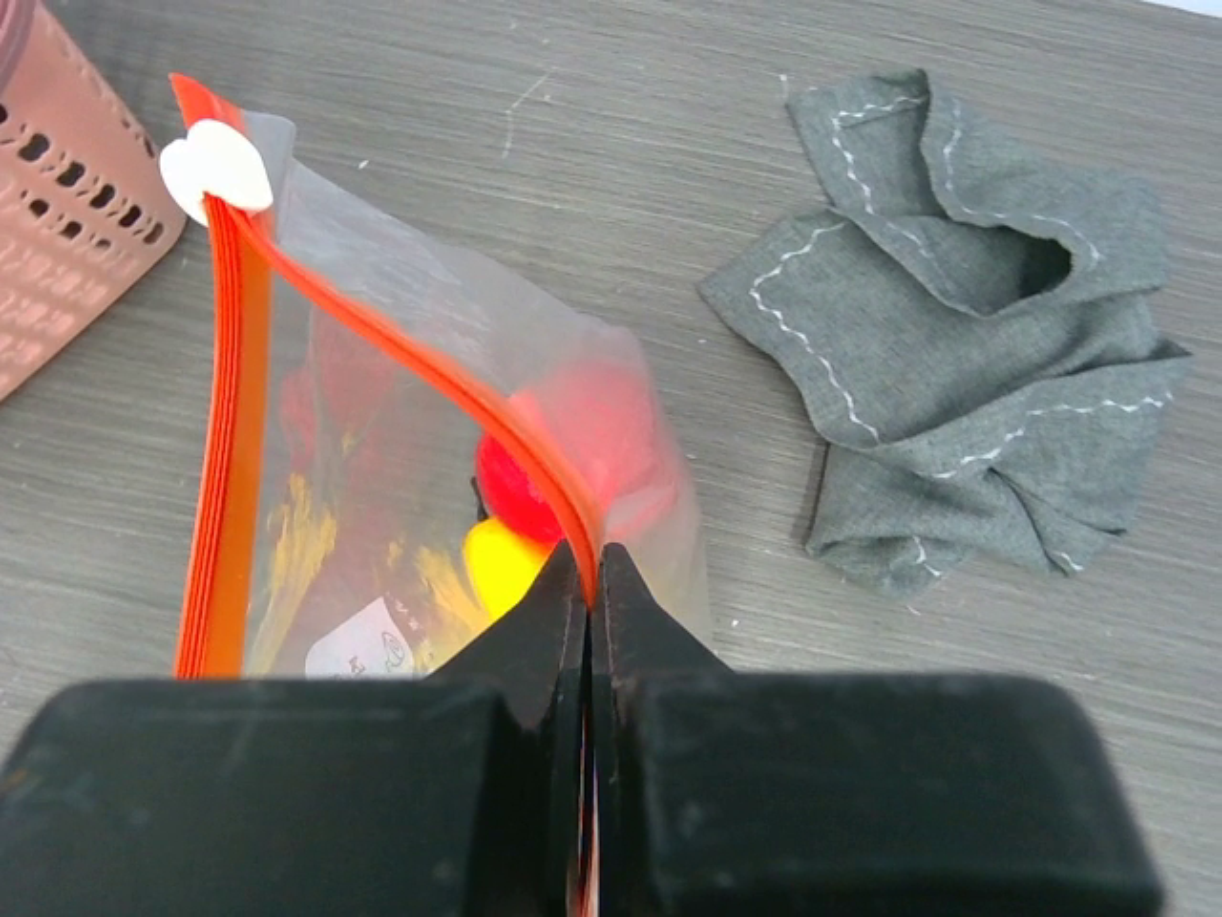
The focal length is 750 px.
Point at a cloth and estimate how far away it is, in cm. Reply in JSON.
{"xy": [974, 363], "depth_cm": 38.4}
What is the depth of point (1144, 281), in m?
0.379
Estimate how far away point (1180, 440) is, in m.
0.412
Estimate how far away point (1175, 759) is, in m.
0.392
